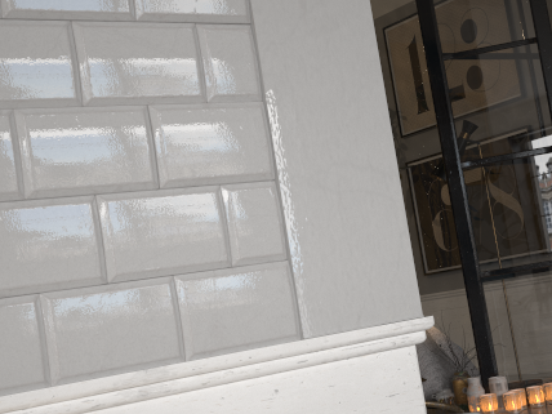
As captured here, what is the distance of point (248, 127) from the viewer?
168 centimetres

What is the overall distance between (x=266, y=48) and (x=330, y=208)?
0.26 metres

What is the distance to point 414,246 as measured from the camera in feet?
26.5

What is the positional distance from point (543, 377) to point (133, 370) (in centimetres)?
427

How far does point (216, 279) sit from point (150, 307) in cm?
11

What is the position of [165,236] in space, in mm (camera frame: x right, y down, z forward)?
(-150, 40, 1585)

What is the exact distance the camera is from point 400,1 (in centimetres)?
799

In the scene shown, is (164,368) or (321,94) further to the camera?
(321,94)

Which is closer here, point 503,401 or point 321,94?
point 321,94

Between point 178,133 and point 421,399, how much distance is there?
0.58m

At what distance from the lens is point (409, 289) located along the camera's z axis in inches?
70.8

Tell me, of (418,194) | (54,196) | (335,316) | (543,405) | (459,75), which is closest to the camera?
(54,196)

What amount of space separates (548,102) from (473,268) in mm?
904

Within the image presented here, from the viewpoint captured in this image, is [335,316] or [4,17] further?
[335,316]

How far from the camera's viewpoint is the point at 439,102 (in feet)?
18.6

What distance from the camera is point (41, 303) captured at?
149cm

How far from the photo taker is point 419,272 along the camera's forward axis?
317 inches

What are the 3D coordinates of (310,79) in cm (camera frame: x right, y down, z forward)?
(5, -20, 176)

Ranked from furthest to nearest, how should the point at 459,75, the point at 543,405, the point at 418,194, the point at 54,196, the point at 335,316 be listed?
the point at 418,194 → the point at 459,75 → the point at 543,405 → the point at 335,316 → the point at 54,196

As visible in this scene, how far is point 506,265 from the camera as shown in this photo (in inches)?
219

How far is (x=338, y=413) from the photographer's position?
1720 millimetres

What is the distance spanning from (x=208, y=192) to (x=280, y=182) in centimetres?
12

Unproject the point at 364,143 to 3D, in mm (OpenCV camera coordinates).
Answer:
(140, -100, 1799)
